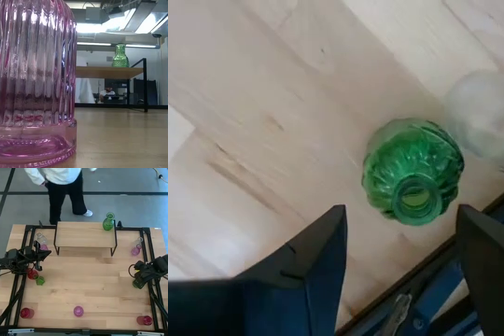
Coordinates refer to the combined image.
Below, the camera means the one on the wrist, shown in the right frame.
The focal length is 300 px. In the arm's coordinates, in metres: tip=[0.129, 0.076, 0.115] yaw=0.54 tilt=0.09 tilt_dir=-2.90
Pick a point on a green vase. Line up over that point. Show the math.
Green vase: pixel (413, 182)
Going straight down, the gripper lands at: (407, 165)
Offset right in the picture ≈ 0.003 m
Offset up in the picture ≈ -0.008 m
Picture right, in the arm's axes = (cos(yaw), sin(yaw)) = (cos(0.54), sin(0.54)) = (0.858, 0.514)
Picture up, in the arm's axes = (-sin(yaw), cos(yaw)) = (-0.514, 0.858)
Move = offset right × picture right + offset up × picture up = 0.003 × (0.858, 0.514) + (-0.008) × (-0.514, 0.858) = (0.007, -0.005) m
New position = tip + move = (0.129, 0.076) + (0.007, -0.005) = (0.136, 0.071) m
Distance to move = √(0.007² + (-0.005)²) = 0.009 m
Already lined up (within 0.02 m)? 0.009 < 0.02, so yes
